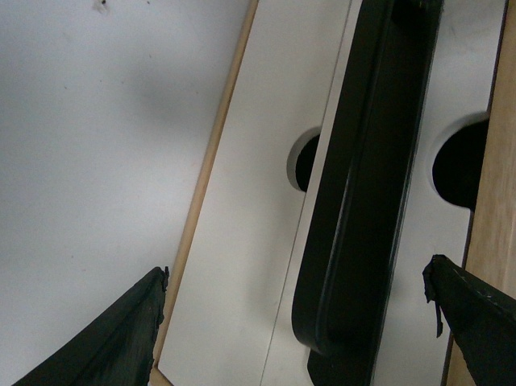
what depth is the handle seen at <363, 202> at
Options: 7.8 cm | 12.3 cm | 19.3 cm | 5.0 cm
12.3 cm
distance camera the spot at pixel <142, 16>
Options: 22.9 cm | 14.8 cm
22.9 cm
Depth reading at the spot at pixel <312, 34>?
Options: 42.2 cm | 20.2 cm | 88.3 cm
20.2 cm
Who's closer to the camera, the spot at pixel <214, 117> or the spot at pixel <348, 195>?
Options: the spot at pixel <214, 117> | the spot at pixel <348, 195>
the spot at pixel <348, 195>
